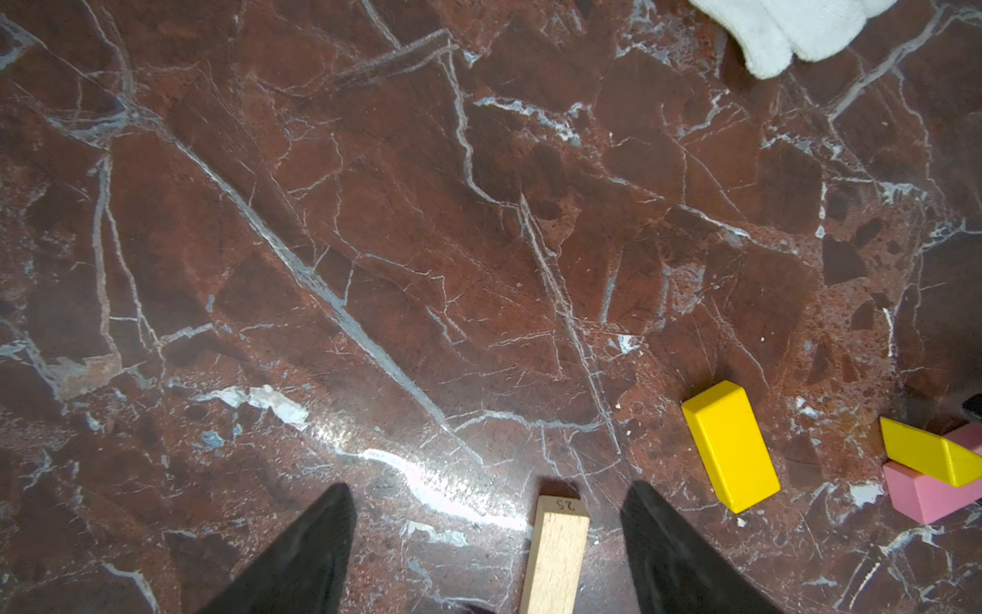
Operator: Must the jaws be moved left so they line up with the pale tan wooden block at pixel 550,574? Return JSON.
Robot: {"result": false}
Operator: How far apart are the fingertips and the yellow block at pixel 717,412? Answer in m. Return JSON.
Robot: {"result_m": 0.144}
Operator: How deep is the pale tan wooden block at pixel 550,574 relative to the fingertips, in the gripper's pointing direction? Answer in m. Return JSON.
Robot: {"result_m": 0.039}
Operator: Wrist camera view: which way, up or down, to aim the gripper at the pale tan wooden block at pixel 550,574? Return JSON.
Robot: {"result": "down"}
